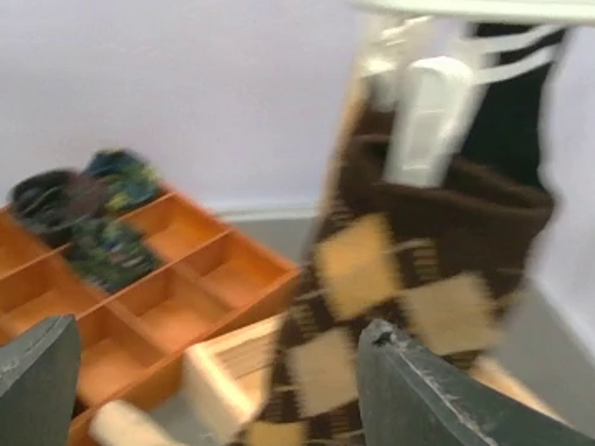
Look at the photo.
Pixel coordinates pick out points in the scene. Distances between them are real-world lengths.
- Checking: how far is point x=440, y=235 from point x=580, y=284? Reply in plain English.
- I'd say 24.3 inches.
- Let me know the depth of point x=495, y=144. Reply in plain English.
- Its depth is about 18.1 inches.
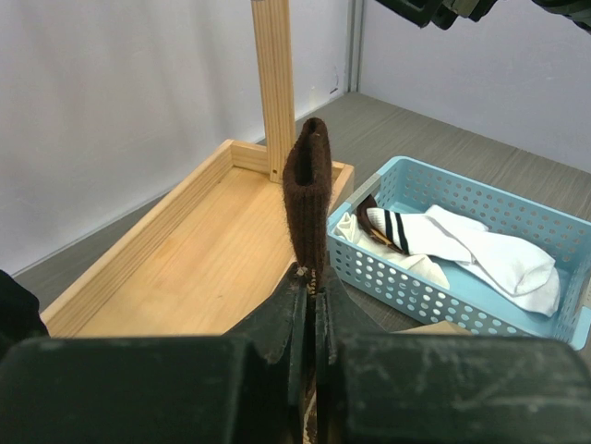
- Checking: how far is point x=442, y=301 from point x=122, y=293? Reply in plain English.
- I'd say 15.4 inches.
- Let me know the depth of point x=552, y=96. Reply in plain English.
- Its depth is about 27.3 inches.
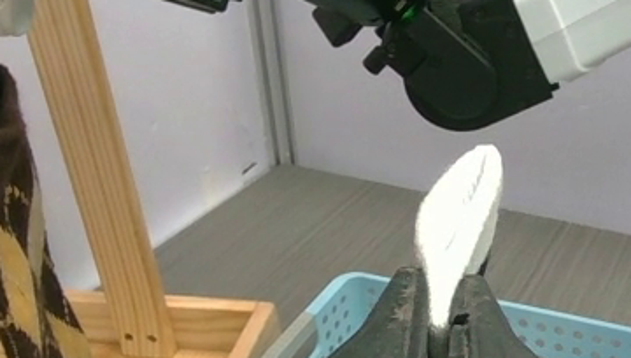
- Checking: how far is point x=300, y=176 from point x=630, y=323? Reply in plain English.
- I'd say 19.4 inches.
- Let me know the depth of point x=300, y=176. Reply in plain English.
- Its depth is about 40.5 inches.
